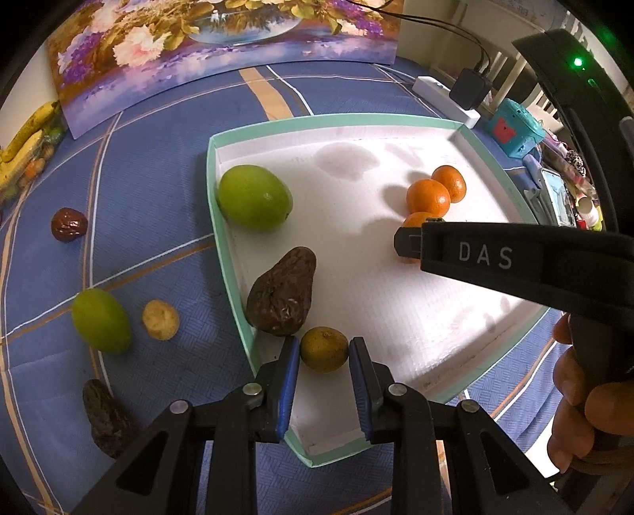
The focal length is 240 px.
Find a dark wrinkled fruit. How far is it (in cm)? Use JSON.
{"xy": [278, 303], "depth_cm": 11.5}
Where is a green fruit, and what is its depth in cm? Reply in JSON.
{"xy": [254, 199], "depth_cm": 13.2}
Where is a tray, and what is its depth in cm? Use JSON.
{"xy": [348, 168], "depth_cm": 18.9}
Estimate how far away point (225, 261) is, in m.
0.123
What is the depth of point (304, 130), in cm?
18.0
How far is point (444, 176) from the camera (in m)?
0.172
